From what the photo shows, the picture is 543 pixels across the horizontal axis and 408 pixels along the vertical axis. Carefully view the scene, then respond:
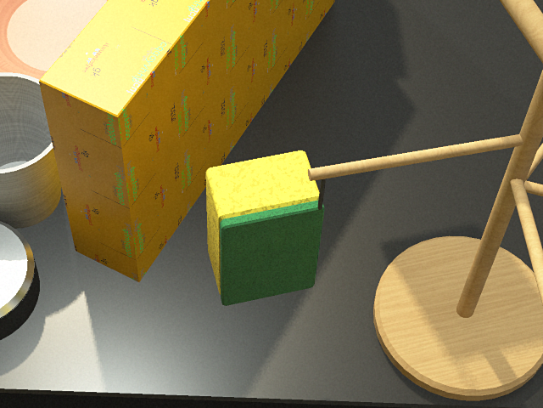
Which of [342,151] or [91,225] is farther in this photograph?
[342,151]

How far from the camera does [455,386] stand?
72.0cm

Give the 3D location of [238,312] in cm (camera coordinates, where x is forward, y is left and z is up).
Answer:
(76.0, 2.2, -7.4)

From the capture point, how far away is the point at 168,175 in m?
0.731

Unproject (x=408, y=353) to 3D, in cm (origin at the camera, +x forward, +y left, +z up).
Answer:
(73.2, -9.1, -9.8)

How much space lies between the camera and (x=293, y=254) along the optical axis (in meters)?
0.627

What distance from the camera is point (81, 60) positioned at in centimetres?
63.6

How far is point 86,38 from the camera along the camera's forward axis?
2.119 feet

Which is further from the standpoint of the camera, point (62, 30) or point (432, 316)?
point (62, 30)

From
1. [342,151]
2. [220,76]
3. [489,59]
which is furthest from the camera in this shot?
[489,59]

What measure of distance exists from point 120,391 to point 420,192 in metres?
0.265

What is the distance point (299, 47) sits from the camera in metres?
0.885

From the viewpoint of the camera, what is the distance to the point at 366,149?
0.841 meters

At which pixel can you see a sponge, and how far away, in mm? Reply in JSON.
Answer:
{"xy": [263, 227], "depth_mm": 594}

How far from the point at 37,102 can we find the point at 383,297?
0.901ft

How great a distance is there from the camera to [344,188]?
2.692ft

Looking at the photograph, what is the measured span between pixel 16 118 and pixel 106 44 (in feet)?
0.559

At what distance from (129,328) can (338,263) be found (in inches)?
6.06
